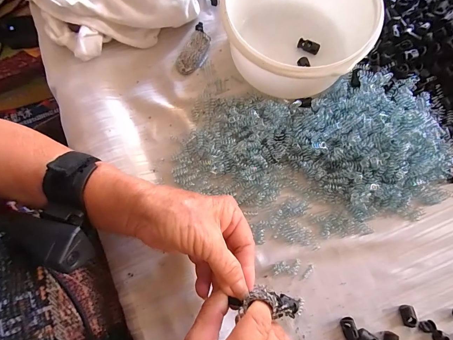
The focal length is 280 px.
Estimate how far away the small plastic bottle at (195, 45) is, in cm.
34.2
